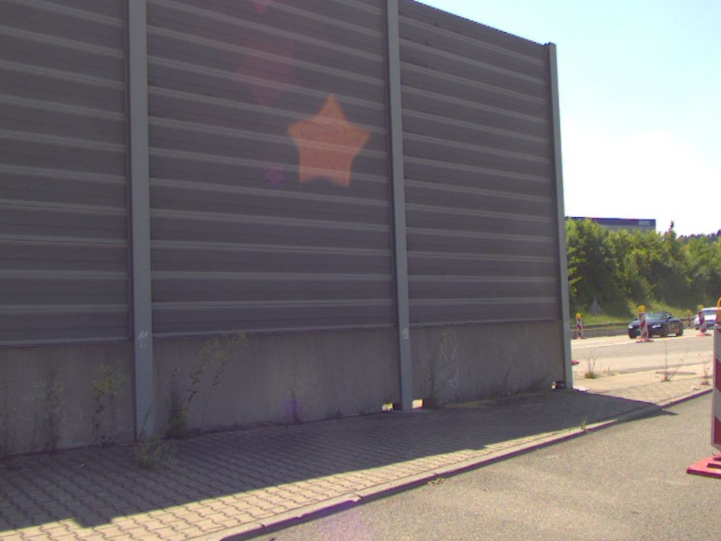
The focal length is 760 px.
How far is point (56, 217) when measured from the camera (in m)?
7.36

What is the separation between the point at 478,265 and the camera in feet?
39.1

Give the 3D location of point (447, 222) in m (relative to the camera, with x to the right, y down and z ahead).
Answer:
(1.28, -0.68, 11.50)

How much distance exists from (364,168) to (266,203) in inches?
69.9

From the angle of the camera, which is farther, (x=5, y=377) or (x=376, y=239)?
(x=376, y=239)

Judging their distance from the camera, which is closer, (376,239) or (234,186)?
(234,186)

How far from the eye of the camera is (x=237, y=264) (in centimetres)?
885

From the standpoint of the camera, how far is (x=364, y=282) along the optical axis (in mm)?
10249

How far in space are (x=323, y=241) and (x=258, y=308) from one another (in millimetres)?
1358

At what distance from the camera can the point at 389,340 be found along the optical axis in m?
10.4

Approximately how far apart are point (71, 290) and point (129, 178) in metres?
1.34

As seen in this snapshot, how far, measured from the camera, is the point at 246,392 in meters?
8.74

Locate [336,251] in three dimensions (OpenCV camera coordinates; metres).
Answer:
(-0.33, -0.24, 9.93)

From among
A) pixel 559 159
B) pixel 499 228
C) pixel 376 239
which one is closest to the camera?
pixel 376 239

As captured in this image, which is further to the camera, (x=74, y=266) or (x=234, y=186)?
(x=234, y=186)

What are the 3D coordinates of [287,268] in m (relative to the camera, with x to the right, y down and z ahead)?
(-0.91, -0.03, 9.34)

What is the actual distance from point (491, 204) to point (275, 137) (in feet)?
14.0

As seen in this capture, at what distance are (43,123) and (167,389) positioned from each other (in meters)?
2.95

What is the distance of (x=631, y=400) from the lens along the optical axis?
11019 millimetres

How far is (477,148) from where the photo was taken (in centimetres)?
1217

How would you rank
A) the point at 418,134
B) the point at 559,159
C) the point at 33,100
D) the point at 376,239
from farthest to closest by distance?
the point at 559,159
the point at 418,134
the point at 376,239
the point at 33,100

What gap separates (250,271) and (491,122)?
211 inches

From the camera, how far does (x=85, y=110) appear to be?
7.63 meters
